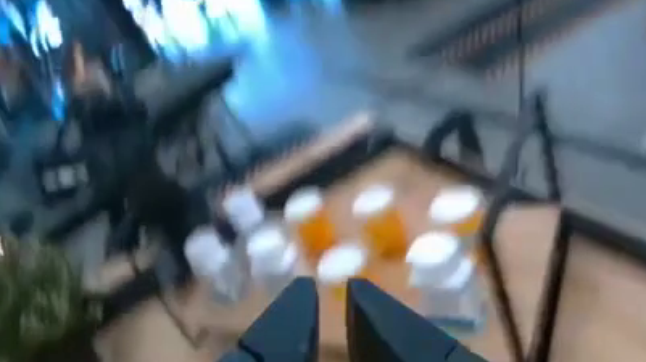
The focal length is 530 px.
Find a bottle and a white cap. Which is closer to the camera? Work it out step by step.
Bottle: pixel (442, 275), depth ≈ 41.1 cm
White cap: pixel (456, 203), depth ≈ 48.0 cm
Comparison: 41.1 < 48.0
Answer: bottle
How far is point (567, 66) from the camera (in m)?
2.563
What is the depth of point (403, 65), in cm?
329.5
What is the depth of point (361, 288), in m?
0.099
